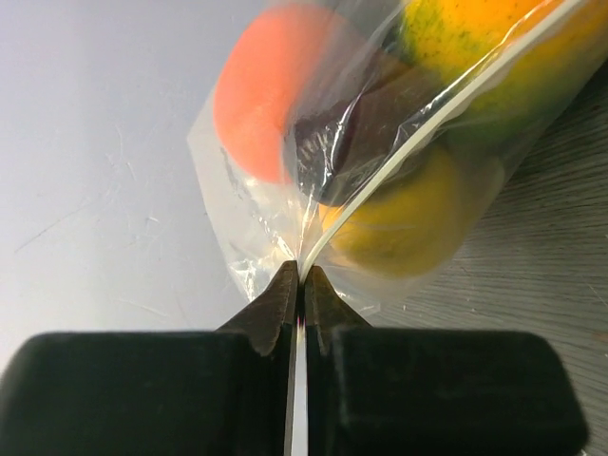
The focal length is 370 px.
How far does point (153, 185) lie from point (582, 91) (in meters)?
0.564

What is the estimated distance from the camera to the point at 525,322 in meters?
0.172

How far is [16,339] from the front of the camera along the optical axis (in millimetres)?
538

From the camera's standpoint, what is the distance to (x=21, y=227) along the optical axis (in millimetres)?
551

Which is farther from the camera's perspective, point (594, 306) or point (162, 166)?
point (162, 166)

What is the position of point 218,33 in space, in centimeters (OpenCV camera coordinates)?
(-14.3, -32.8, 62.0)

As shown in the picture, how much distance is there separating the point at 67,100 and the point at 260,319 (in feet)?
2.112

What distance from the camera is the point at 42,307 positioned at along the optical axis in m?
0.547

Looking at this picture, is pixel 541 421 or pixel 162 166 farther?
pixel 162 166

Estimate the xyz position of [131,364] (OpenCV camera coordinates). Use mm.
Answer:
(-15, 12, 33)

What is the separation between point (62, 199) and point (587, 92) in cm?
63.8

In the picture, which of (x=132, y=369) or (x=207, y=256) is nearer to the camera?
(x=132, y=369)

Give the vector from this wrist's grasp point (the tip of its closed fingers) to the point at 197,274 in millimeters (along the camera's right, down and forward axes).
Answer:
(-166, 53, 436)

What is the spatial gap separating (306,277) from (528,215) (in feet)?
0.352

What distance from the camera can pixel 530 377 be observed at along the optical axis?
32 mm

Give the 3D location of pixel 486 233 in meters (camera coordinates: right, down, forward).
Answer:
(0.095, 0.002, 0.193)

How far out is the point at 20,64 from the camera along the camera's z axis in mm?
568

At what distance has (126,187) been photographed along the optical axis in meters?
0.579

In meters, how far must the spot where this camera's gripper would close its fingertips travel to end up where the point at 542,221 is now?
0.106

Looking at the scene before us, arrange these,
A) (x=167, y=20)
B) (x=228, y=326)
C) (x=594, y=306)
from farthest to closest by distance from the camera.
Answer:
(x=167, y=20), (x=594, y=306), (x=228, y=326)

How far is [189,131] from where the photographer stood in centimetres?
60.0

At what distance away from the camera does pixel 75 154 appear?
1.874ft

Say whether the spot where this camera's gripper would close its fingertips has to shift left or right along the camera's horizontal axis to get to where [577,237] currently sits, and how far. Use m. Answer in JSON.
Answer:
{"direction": "right", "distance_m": 0.107}

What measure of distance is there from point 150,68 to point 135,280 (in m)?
0.340

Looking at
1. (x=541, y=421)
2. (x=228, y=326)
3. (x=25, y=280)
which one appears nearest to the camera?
(x=541, y=421)

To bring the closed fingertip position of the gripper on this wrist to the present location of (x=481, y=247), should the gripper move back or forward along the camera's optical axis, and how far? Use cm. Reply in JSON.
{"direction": "forward", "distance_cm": 4.9}

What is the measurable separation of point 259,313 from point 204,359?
6.0 cm
